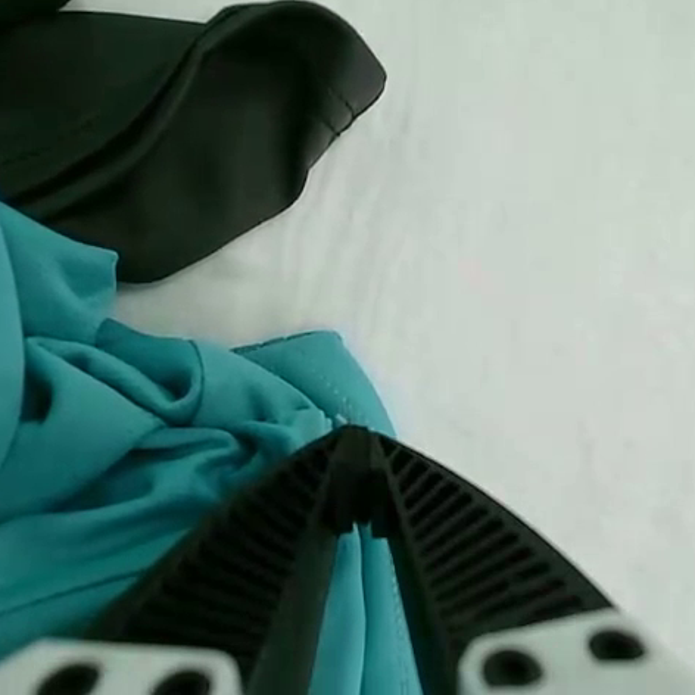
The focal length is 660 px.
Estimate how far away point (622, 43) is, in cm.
18.1
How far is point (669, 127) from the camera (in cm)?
17.6
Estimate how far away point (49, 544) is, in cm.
12.1
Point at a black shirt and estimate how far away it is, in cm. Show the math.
Position in the image: (190, 136)
Edges: (150, 280), (164, 20)
Apparent span = √((164 - 150)² + (280 - 20)²) = 260 px
Real span ≈ 6.5 cm
Depth = focal length × real span / apparent span = 660 × 6.5 / 260 = 16.5 cm
